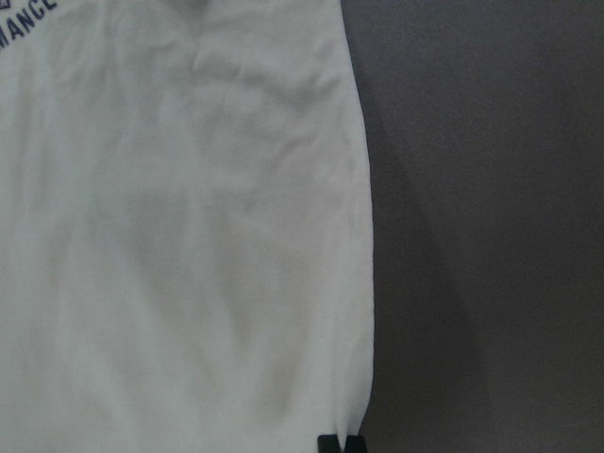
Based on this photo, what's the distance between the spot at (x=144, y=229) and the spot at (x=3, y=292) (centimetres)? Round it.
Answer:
7 centimetres
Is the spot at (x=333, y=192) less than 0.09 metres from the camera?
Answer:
no
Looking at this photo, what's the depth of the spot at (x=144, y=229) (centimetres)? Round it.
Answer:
19 centimetres
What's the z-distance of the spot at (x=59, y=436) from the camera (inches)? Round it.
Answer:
8 inches
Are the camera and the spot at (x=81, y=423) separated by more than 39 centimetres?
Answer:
no
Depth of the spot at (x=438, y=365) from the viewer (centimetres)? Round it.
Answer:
18 centimetres
